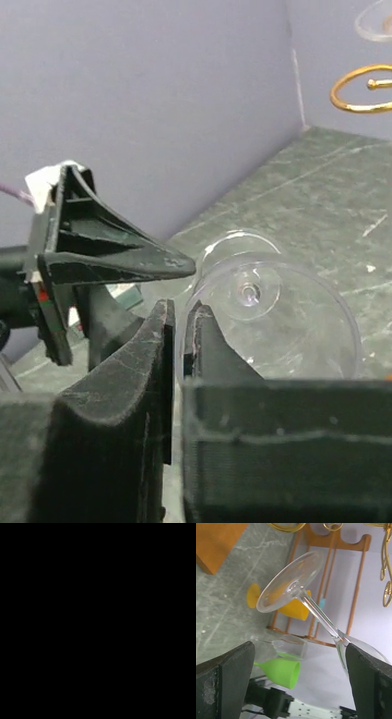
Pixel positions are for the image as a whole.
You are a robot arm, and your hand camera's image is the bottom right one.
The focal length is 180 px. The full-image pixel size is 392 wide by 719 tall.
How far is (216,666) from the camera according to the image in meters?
0.090

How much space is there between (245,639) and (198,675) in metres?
0.476

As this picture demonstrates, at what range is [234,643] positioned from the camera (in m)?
0.490

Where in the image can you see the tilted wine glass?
[288, 585]

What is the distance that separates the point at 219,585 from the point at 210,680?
0.356m

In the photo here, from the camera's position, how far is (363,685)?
0.091m

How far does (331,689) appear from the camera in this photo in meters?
0.824

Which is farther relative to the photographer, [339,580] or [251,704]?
[339,580]

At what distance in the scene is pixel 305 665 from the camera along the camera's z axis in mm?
880

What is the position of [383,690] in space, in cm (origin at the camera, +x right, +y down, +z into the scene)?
(3.6, 2.8, 6.7)

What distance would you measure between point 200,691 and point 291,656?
44.6cm

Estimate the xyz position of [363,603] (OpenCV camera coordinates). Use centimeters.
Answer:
(34.2, -8.4, 84.6)

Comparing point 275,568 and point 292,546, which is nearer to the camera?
point 275,568

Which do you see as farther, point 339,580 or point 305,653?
point 339,580

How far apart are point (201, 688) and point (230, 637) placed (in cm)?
41.4

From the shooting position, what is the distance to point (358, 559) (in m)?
0.887

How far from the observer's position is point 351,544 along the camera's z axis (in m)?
0.808

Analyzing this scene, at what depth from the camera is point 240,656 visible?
0.114 metres
